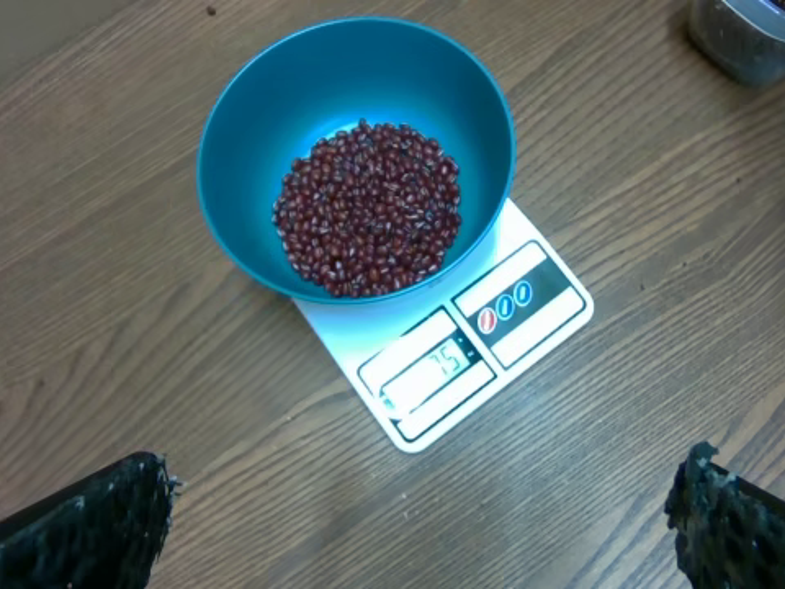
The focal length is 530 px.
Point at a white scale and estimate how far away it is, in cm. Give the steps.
Location: (430, 349)
Edges: (351, 382), (545, 240)
Size in pixels = √((545 − 351)² + (382 − 240)²) = 240 px
Actual size ≈ 15.2 cm
Distance from the camera = focal length × actual size ÷ size in pixels = 530 × 15.2 ÷ 240 = 33.6 cm
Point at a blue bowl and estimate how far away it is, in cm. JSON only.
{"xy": [372, 67], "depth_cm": 32.6}
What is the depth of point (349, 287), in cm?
31.3
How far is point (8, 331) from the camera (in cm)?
37.1
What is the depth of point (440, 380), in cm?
32.6
